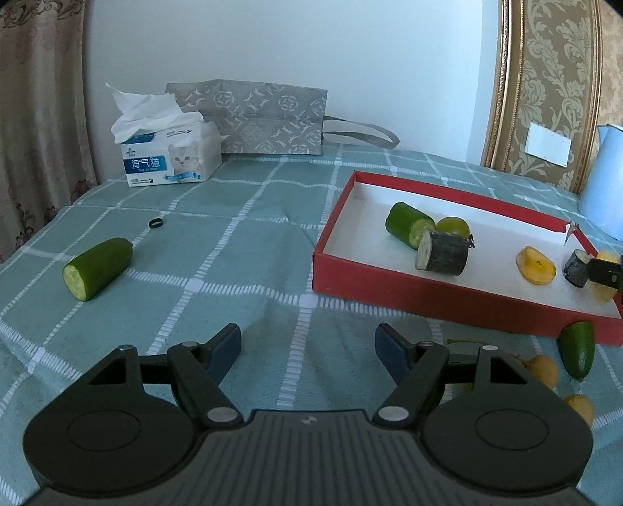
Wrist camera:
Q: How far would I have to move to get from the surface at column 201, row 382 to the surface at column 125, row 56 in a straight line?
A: ~101.4 cm
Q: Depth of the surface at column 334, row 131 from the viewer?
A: It's roughly 56.2 cm from the lens.
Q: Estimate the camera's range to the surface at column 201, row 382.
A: About 7.3 cm from the camera.
